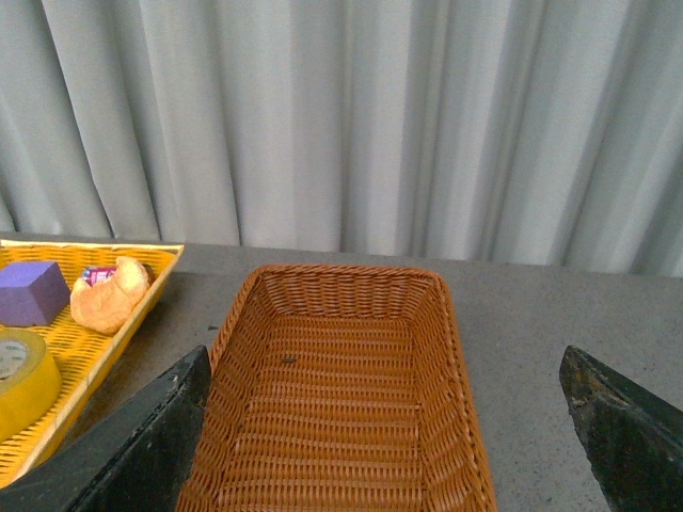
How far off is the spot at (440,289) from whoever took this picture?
~19.2 inches.
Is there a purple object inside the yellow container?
Yes, a purple block-like object is inside the yellow container.
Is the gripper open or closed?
The gripper is open.
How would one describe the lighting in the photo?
Bright and fairly even.
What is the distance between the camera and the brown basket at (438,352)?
~17.0 inches.
